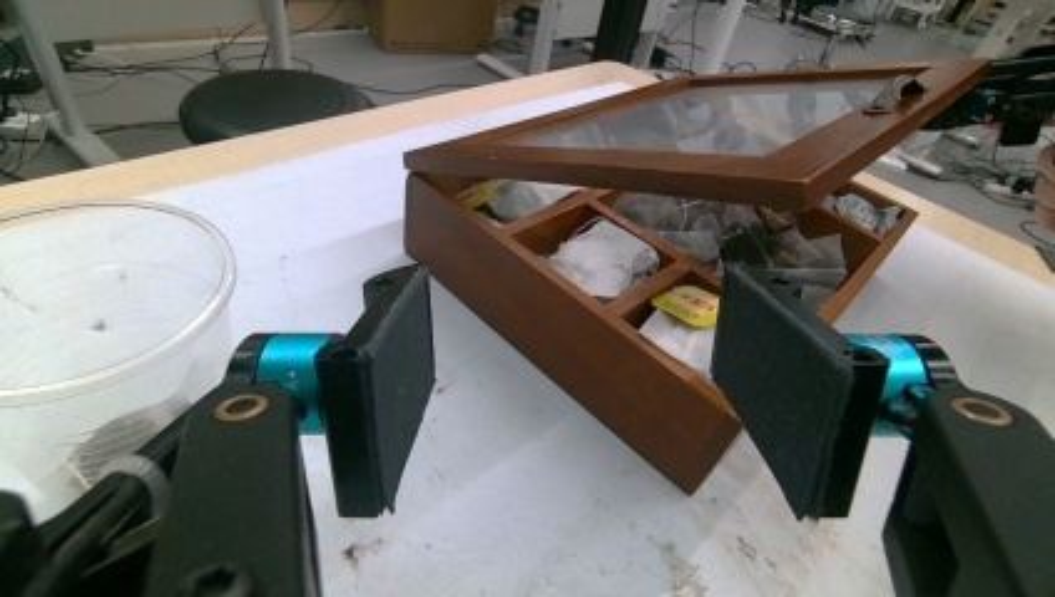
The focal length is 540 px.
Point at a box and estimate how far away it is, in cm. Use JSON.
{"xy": [416, 26], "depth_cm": 233.9}
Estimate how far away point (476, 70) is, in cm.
238.8
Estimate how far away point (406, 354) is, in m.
0.092
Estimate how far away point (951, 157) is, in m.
2.643
